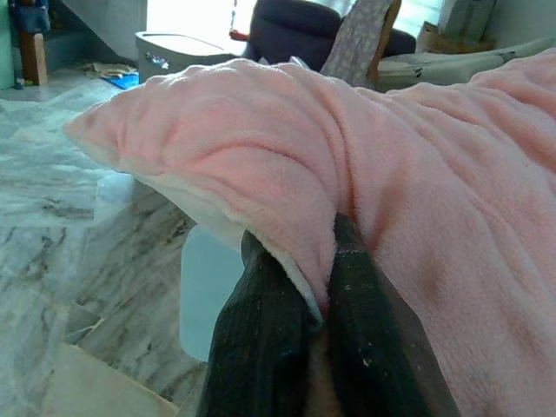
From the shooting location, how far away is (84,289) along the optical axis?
106.7 cm

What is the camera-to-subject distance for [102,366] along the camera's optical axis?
90.2 cm

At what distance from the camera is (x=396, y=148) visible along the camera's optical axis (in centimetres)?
10.9

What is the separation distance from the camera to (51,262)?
44.05 inches

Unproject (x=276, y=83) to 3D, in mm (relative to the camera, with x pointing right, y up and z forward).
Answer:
(-1, 39, 113)

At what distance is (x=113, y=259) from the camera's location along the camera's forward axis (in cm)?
119.9

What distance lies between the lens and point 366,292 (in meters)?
0.062

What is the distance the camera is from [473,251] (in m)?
0.090

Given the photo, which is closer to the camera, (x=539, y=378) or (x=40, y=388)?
(x=539, y=378)

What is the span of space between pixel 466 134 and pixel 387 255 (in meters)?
0.068

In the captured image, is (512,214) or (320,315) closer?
(320,315)

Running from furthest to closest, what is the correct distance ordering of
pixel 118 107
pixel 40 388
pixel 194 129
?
1. pixel 40 388
2. pixel 118 107
3. pixel 194 129

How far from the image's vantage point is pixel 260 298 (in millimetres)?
61

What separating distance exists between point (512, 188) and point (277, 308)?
9.3 centimetres

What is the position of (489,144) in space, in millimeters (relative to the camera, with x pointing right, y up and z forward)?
(73, 22, 124)

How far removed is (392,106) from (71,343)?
1064 millimetres

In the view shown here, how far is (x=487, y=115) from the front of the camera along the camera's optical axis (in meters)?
0.150

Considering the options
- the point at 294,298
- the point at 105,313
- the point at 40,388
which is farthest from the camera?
the point at 105,313

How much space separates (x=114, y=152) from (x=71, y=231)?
4.324ft

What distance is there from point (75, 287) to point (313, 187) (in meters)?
1.195

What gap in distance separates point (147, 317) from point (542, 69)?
1.088 m

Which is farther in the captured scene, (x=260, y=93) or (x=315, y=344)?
(x=260, y=93)

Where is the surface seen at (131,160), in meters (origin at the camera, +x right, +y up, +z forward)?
(-0.049, 0.016, 0.117)
